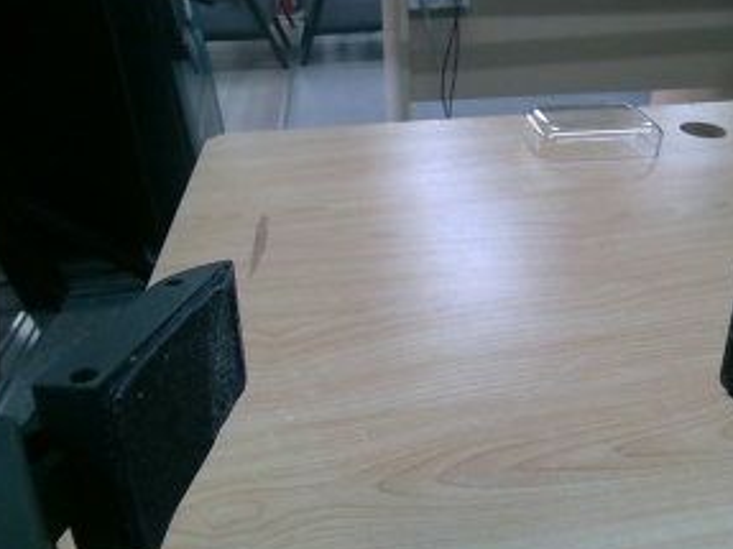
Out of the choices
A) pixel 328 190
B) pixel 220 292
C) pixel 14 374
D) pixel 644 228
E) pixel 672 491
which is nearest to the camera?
pixel 220 292

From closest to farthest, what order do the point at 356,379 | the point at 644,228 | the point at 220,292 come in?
the point at 220,292, the point at 356,379, the point at 644,228

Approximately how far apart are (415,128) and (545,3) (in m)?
1.14

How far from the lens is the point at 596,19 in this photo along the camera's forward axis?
1.52 meters

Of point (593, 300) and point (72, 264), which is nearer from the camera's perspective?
point (593, 300)

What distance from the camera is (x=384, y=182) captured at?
52.2cm

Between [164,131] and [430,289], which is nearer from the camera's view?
[430,289]

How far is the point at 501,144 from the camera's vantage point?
0.58 meters

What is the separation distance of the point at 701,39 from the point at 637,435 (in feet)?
5.70

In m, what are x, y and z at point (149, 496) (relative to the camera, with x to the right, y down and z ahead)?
(-0.026, 0.027, 0.070)

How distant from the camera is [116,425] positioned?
0.07 metres

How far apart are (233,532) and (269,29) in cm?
340.6

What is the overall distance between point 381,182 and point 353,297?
0.18 m

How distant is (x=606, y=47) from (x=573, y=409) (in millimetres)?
1601

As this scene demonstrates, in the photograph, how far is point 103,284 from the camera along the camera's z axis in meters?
1.65

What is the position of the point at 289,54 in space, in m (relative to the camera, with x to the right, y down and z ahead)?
(-0.438, -1.288, 3.322)

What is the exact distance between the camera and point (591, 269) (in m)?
0.38

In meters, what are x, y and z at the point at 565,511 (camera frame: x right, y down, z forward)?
(0.088, 0.105, 0.236)

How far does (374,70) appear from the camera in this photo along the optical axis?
299.7 cm

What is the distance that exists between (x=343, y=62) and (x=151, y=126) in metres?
1.95

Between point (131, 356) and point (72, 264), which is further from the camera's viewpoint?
point (72, 264)

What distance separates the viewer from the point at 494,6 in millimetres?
1510

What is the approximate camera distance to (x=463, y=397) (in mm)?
298
